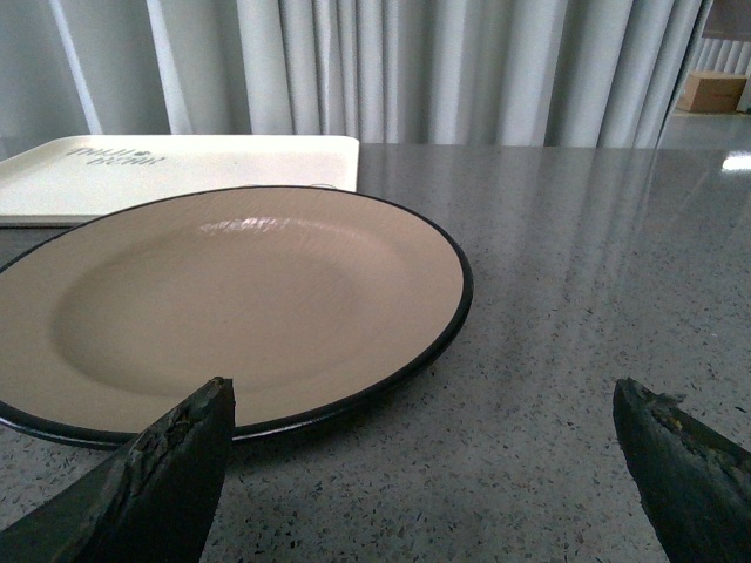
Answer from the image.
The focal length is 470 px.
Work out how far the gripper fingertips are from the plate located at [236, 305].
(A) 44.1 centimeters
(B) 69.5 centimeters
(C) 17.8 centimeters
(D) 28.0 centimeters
(C)
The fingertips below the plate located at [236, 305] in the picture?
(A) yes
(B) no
(A)
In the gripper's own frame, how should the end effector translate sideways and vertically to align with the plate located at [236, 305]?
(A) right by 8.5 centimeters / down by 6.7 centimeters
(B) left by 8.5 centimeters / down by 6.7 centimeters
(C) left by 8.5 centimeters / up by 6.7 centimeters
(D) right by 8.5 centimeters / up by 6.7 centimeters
(B)
